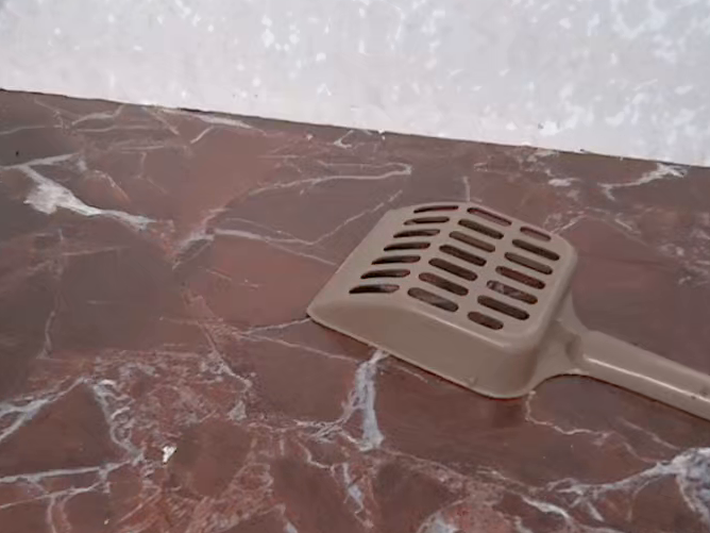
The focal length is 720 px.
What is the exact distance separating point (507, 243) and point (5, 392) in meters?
0.21

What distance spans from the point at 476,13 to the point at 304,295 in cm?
20.1

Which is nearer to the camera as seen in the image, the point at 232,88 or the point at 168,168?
the point at 168,168

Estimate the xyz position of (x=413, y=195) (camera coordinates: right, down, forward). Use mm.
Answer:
(30, -32, 383)

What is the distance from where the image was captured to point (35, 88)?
1.502ft

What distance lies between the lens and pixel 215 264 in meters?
0.33

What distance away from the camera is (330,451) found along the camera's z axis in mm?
248

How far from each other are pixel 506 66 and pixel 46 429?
12.50 inches

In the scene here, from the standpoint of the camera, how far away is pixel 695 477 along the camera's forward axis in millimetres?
253

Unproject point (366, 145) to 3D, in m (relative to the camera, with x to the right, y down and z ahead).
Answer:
(0.006, -0.062, 0.419)

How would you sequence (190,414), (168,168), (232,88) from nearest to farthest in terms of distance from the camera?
(190,414)
(168,168)
(232,88)

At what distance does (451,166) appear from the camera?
40.9cm

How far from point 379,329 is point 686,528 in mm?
129

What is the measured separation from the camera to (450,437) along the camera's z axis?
0.26m

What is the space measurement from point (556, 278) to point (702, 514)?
10.0cm

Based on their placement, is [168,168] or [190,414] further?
[168,168]

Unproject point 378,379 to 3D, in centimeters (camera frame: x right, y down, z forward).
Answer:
(0.9, 4.2, 27.8)

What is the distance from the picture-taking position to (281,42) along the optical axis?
43.7 cm

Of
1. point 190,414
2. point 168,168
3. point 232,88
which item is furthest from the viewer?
point 232,88

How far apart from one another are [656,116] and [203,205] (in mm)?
276

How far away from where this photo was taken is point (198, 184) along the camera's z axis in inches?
14.71

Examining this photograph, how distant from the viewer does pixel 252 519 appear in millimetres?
224
